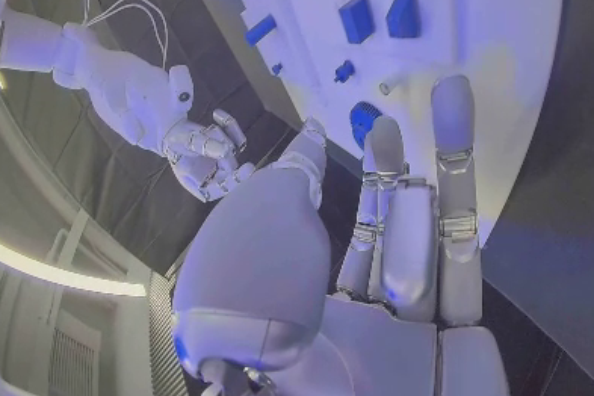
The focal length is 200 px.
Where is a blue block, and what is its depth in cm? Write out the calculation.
Position in the image: (355, 17)
Edges: (352, 1), (362, 40)
Apparent size = √((362 - 352)² + (40 - 1)²) = 40 px
True size ≈ 2.2 cm
Distance from the camera = focal length × true size / apparent size = 200 × 2.2 / 40 = 11.0 cm
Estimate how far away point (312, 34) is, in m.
0.201
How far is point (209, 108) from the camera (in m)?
1.037
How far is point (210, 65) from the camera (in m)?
0.945
